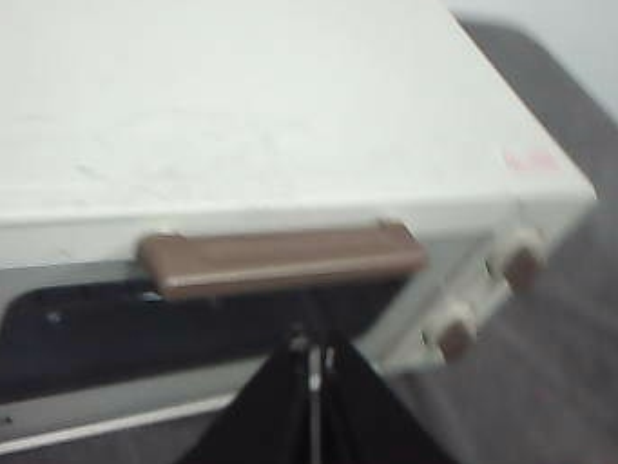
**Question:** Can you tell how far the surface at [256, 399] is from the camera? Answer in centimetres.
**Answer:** 9.9 cm

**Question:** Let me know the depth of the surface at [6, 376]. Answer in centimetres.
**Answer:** 36.6 cm

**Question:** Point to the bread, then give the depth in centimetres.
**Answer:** I don't see the bread anywhere in the frame.

